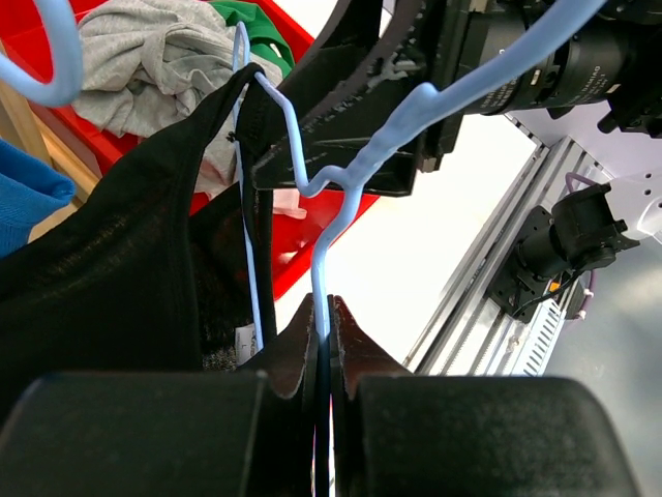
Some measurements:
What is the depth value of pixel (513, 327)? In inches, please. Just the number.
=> 20.6
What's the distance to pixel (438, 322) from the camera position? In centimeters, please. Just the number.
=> 49.1
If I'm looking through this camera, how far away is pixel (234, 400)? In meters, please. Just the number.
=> 0.032
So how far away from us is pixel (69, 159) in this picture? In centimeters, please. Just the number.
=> 36.2
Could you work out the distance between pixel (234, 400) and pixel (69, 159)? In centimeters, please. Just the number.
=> 41.3
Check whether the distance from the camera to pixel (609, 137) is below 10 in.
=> No.
